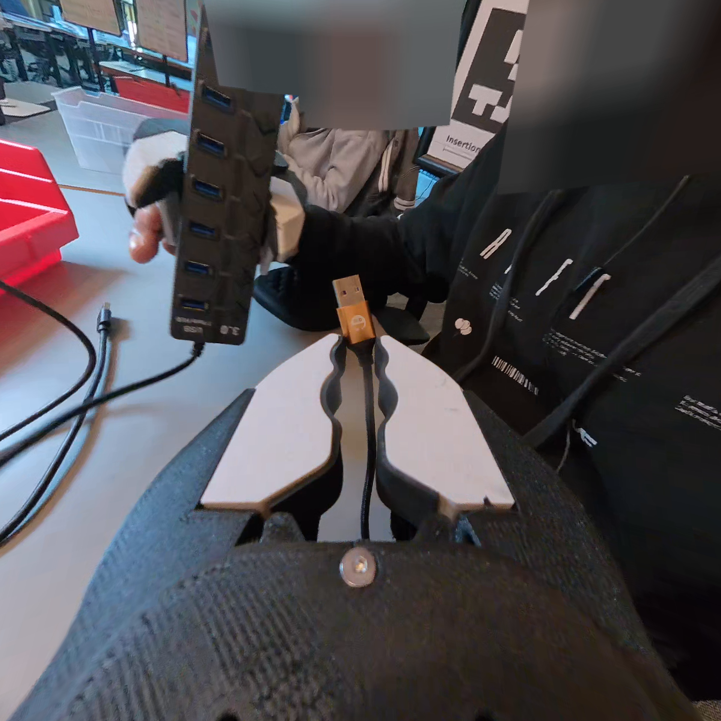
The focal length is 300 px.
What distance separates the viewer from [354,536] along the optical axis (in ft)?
0.621

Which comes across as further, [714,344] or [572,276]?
[572,276]

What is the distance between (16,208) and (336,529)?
1.387 ft

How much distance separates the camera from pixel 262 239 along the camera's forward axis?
0.206 metres

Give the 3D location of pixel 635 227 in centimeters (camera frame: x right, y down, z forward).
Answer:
(18.4, -8.9, 20.2)

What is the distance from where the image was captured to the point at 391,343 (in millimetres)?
118

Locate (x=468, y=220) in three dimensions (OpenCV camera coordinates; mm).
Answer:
(120, -156, 338)

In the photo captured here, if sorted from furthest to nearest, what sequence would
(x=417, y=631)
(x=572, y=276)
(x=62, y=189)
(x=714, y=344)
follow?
(x=62, y=189) → (x=572, y=276) → (x=714, y=344) → (x=417, y=631)

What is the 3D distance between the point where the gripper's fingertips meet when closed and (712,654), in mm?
296

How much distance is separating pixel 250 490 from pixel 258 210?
17.6cm

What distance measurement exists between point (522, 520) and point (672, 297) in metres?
0.208

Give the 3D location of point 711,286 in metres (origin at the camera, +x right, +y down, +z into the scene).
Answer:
(0.196, -0.041, 0.169)

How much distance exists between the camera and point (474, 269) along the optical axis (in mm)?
308

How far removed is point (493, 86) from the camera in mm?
539

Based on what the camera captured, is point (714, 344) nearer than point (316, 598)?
No

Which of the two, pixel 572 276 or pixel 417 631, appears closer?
pixel 417 631

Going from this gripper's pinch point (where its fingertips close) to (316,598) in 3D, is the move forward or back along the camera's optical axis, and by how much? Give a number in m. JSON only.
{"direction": "back", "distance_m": 0.098}

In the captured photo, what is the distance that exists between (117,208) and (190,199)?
1.387 feet

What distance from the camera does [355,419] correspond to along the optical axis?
0.262 meters

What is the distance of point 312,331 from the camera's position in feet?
1.140

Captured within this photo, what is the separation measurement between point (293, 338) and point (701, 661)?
0.389 meters

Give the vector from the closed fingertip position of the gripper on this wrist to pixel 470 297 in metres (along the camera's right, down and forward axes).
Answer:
(0.114, -0.056, 0.168)

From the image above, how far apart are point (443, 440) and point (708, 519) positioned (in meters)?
0.197

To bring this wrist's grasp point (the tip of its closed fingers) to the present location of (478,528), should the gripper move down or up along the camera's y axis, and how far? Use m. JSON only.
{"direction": "down", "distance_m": 0.042}

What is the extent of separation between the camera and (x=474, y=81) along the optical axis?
0.551 metres

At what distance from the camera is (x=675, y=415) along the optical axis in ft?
0.568

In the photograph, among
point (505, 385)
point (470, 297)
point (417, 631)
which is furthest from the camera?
point (470, 297)
